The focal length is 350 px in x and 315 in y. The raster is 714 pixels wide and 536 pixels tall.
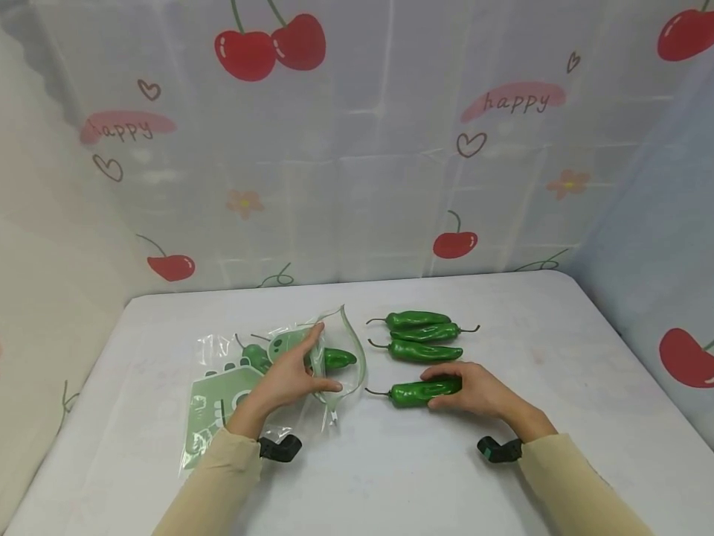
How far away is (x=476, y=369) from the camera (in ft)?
1.83

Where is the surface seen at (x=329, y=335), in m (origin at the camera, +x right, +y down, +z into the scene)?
(-0.055, 0.147, 0.700)

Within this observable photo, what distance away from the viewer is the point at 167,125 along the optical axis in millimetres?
524

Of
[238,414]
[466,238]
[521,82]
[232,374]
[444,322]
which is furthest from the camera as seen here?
[466,238]

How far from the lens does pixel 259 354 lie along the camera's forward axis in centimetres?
62.9

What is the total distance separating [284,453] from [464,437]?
10.78 inches

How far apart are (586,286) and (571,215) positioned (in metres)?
0.18

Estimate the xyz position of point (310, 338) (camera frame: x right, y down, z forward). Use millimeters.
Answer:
(-74, 125, 563)

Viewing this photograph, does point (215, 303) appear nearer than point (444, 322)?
No

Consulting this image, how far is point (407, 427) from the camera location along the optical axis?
22.35 inches

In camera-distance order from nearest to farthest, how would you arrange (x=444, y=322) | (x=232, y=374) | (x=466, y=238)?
1. (x=232, y=374)
2. (x=444, y=322)
3. (x=466, y=238)

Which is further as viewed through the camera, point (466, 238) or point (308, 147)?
point (466, 238)

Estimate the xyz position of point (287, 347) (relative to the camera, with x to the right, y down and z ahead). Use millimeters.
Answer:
(-124, 157, 627)

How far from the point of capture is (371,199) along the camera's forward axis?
0.67 meters

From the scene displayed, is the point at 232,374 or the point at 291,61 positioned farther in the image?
the point at 232,374

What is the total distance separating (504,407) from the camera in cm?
50.7

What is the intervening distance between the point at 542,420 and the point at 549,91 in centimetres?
53.3

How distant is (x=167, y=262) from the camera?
2.404ft

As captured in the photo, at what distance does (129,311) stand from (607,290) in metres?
1.00

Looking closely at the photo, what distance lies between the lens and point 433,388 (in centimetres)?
58.6

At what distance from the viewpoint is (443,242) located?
30.20 inches

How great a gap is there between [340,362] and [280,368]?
134 mm

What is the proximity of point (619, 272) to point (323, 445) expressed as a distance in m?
0.66
